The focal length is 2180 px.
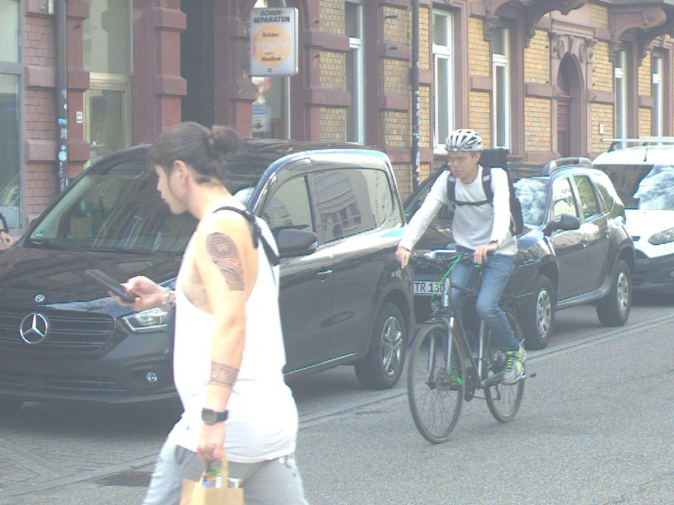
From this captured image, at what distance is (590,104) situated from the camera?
3671cm

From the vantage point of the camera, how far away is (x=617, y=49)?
123 feet

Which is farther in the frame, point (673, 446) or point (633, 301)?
point (633, 301)

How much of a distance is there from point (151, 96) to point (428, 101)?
289 inches

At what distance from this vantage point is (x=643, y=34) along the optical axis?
38.1 metres

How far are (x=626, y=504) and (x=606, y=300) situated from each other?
1037cm

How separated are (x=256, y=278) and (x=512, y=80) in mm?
27367

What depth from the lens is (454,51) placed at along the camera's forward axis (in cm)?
3080

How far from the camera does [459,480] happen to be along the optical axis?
11.3 m

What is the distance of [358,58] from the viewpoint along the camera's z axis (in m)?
27.2

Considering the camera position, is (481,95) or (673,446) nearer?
(673,446)

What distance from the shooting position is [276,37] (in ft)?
79.6

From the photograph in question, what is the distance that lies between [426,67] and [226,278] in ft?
77.7

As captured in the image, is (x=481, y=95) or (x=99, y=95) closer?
(x=99, y=95)

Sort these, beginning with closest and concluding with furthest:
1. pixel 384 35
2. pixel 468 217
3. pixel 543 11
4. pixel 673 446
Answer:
pixel 673 446, pixel 468 217, pixel 384 35, pixel 543 11

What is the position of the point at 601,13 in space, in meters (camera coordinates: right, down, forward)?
(4.44, -3.99, 36.42)

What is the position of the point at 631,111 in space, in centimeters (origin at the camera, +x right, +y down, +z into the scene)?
(518, -246, 3821)

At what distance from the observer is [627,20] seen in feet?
125

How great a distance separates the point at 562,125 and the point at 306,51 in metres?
11.2

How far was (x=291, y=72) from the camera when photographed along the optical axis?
2425cm

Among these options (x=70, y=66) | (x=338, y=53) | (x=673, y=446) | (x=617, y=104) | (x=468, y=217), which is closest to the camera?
(x=673, y=446)

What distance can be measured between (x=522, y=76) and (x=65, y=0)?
14135 millimetres

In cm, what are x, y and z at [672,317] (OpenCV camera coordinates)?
(358, 69, 2326)
